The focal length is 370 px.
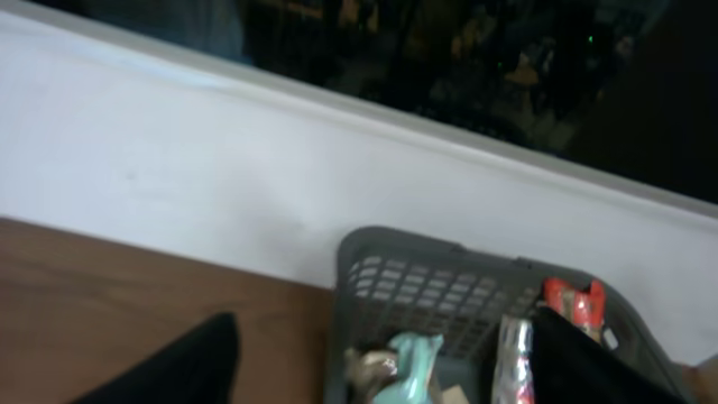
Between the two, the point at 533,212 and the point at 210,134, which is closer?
the point at 210,134

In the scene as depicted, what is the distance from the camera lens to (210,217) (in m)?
0.629

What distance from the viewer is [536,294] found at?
56.0 centimetres

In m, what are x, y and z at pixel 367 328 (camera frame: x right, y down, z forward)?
(0.008, 0.202, 0.585)

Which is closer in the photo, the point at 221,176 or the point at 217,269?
the point at 221,176

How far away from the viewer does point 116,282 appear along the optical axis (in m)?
0.615

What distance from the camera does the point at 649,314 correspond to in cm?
75.2

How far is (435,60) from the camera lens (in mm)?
650

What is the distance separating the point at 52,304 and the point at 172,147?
0.309 m

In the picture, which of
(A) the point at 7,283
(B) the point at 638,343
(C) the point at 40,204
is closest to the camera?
(B) the point at 638,343

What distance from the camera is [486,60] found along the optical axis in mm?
649

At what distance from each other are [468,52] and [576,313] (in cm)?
45.6

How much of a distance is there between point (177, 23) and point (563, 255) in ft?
2.375

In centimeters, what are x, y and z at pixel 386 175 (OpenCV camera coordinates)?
(3.7, -4.2, 56.5)

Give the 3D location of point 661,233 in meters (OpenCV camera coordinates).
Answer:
(0.515, 0.054, 0.621)

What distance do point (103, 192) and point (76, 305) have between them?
184 mm

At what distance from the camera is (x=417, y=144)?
53.3 cm

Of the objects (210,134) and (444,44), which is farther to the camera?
(444,44)

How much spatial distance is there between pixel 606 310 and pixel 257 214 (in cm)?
56.0

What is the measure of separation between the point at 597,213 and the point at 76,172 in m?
0.855

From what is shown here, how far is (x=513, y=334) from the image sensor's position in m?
0.552

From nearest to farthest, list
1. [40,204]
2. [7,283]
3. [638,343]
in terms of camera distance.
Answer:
1. [638,343]
2. [7,283]
3. [40,204]

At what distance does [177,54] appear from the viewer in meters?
0.494
